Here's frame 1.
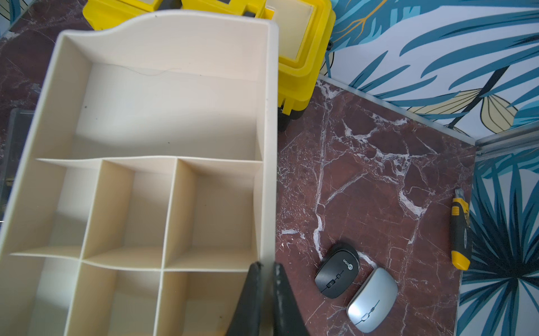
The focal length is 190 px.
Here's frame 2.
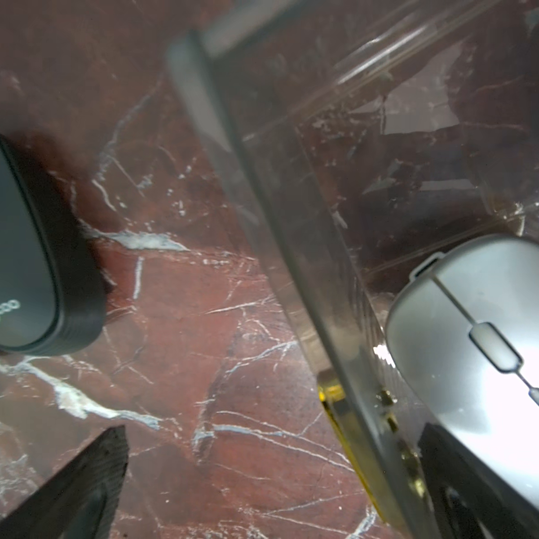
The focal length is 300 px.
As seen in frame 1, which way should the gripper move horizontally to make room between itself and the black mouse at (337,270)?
left
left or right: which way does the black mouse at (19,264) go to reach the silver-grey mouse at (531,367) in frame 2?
right
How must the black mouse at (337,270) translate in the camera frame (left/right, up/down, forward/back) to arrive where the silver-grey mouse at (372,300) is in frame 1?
0.064m to the right / 0.050m down / 0.001m back
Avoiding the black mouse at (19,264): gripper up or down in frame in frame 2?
down
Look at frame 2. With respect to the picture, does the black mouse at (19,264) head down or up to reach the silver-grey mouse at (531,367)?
down
